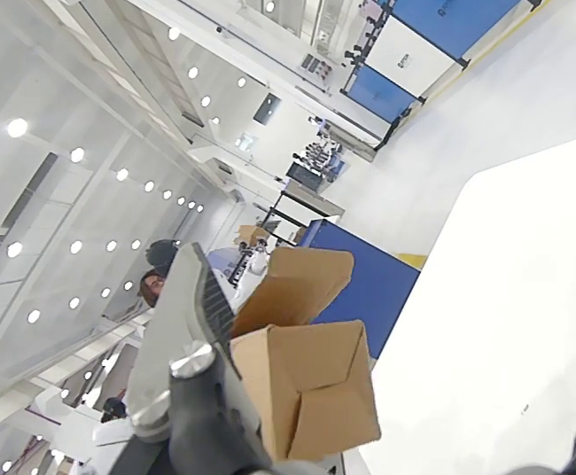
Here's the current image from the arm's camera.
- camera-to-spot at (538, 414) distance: 0.39 m.
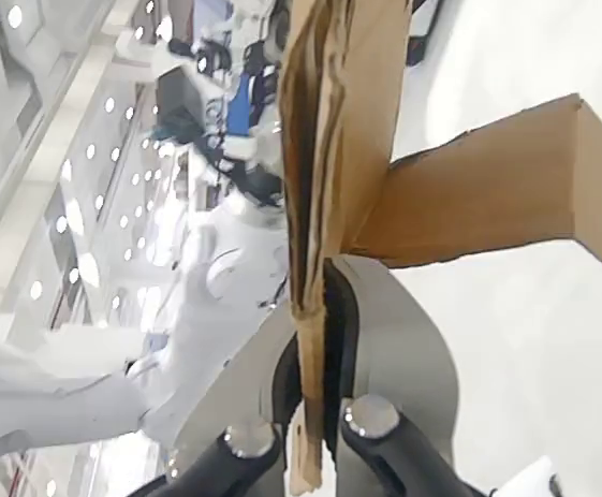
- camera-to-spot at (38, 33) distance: 6.10 m.
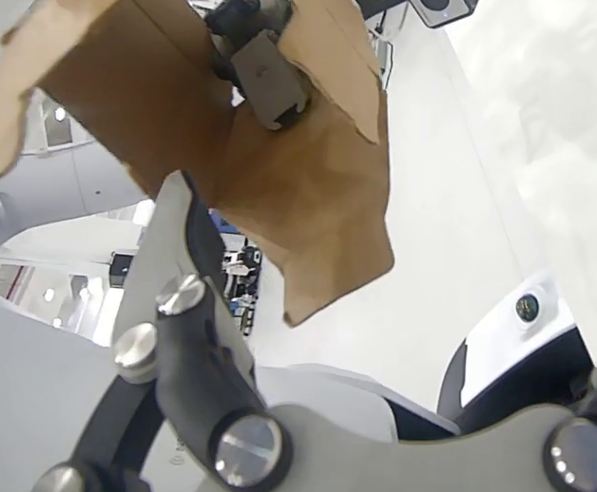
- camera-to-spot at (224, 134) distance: 0.21 m.
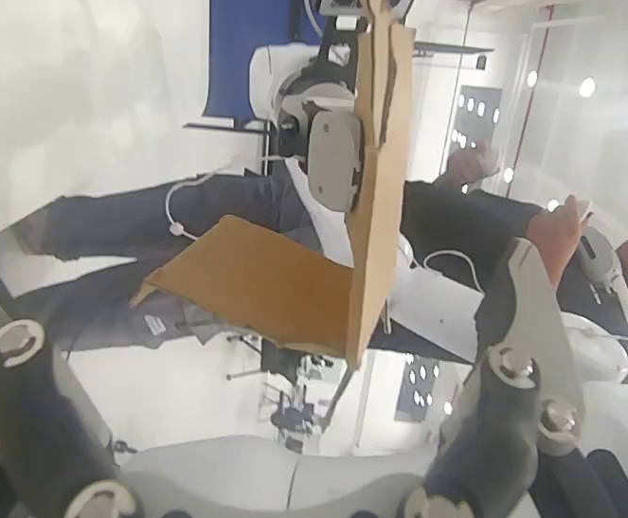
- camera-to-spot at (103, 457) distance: 0.07 m.
